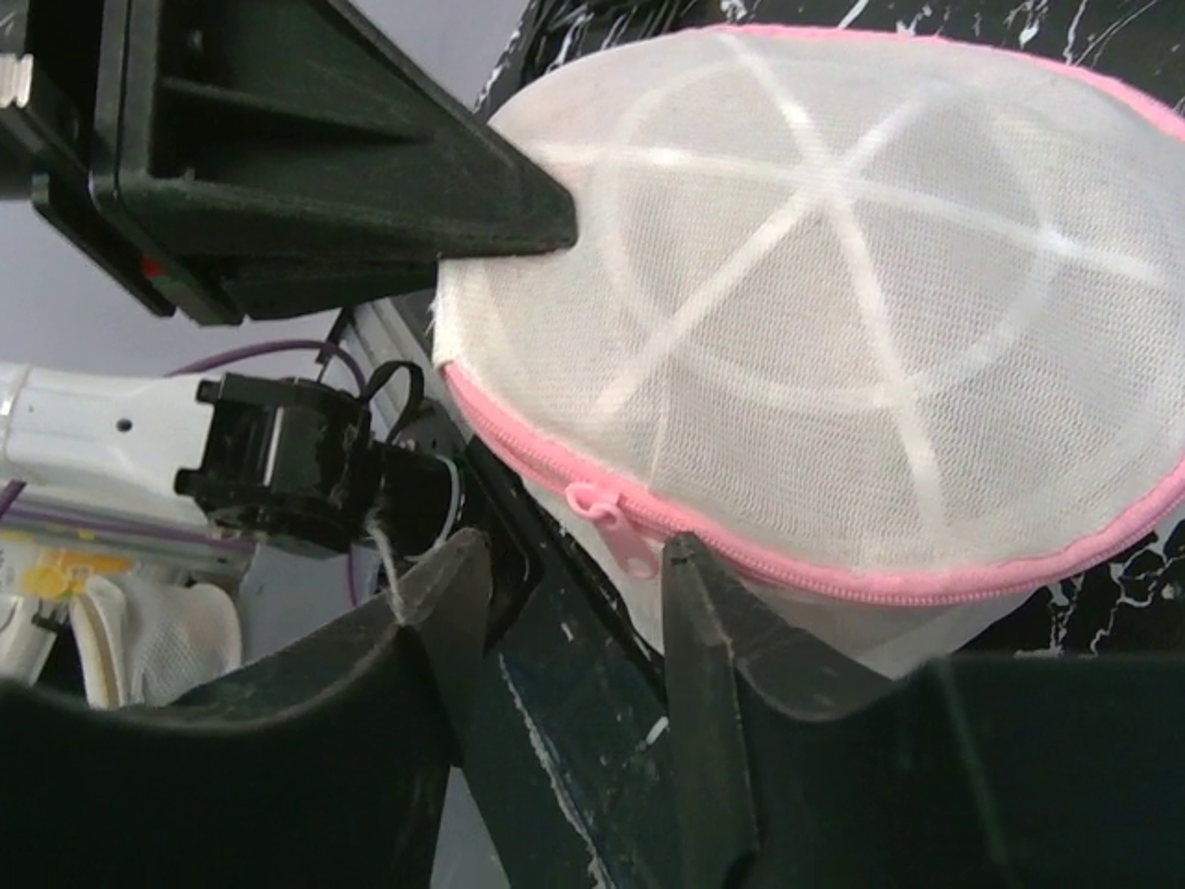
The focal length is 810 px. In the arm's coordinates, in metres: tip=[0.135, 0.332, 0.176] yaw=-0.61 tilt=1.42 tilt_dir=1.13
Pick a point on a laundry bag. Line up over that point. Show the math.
Laundry bag: pixel (874, 352)
Going straight down, the gripper lands at: (612, 560)
Gap right in the image ~ 0.052 m
Gap up in the image ~ 0.029 m
Image right, in the arm's axes = (cos(yaw), sin(yaw)) = (cos(-0.61), sin(-0.61)) = (0.820, -0.573)
Image up, in the arm's axes = (-sin(yaw), cos(yaw)) = (0.573, 0.820)
Move = gap right * image right + gap up * image up = 0.052 * (0.820, -0.573) + 0.029 * (0.573, 0.820) = (0.059, -0.006) m
Goal = tip + move = (0.135, 0.332) + (0.059, -0.006) = (0.194, 0.326) m
Distance to move = sqrt(0.059**2 + (-0.006)**2) = 0.059 m
Lined up to begin with (within 0.02 m)? 0.059 >= 0.02, so no
